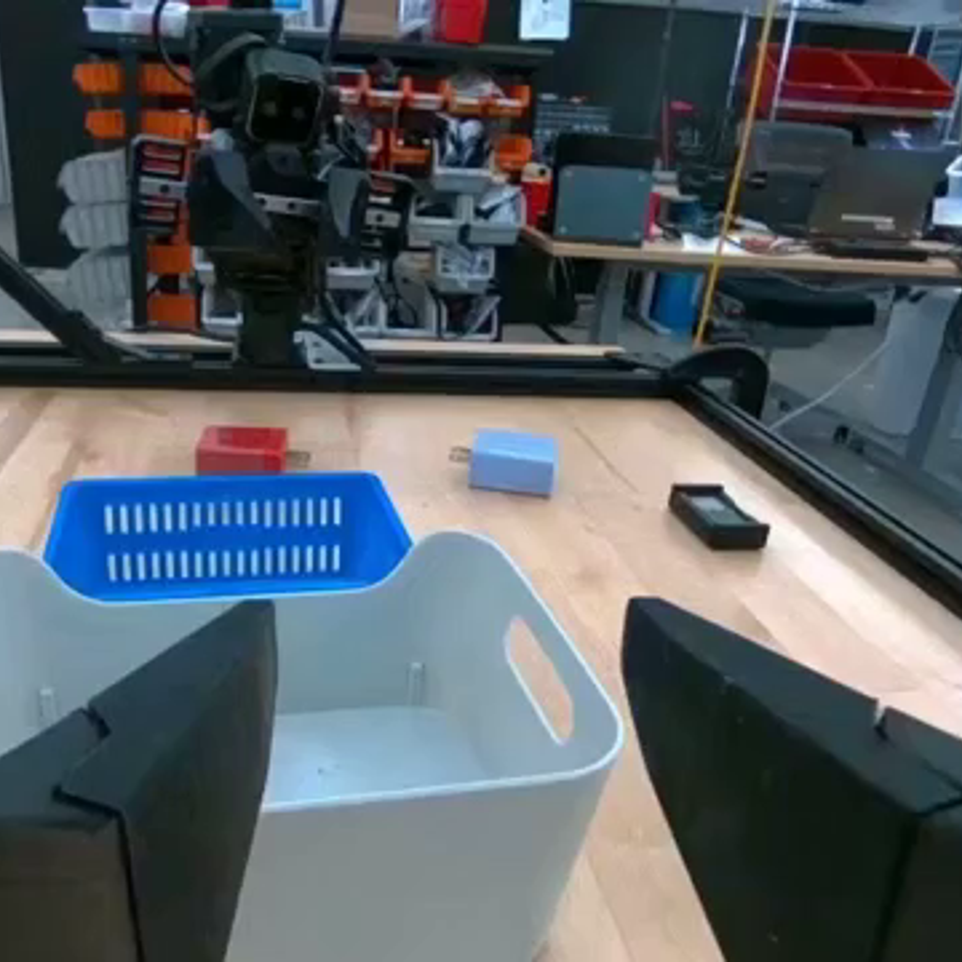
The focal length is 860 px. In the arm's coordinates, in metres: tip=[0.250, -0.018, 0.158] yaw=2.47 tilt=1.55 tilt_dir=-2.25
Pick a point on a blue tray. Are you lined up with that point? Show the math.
Blue tray: pixel (209, 535)
Going straight down, the gripper lands: below the picture
Error right in the picture ≈ -0.080 m
Error up in the picture ≈ 0.290 m
Picture right, in the arm's axes = (cos(yaw), sin(yaw)) = (cos(2.47), sin(2.47)) = (-0.783, 0.622)
Picture up, in the arm's axes = (-sin(yaw), cos(yaw)) = (-0.622, -0.783)
Move = error right × picture right + error up × picture up = -0.080 × (-0.783, 0.622) + 0.290 × (-0.622, -0.783) = (-0.118, -0.277) m
Target = tip + move = (0.250, -0.018) + (-0.118, -0.277) = (0.132, -0.295) m
Distance to move = √((-0.118)² + (-0.277)²) = 0.301 m
Lined up (within 0.02 m)? 0.301 ≥ 0.02, so no
